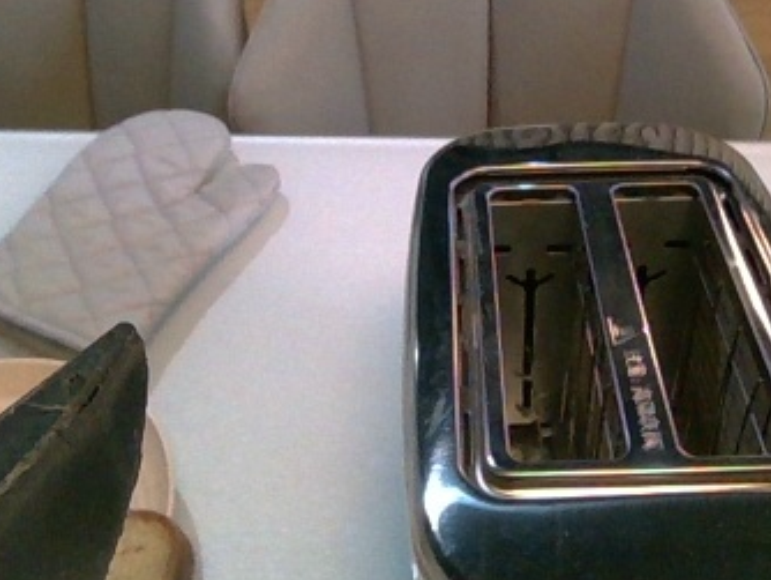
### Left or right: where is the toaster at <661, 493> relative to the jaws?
right

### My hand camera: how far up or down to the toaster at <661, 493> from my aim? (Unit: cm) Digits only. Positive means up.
-15.0

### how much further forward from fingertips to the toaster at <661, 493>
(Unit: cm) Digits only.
10.7

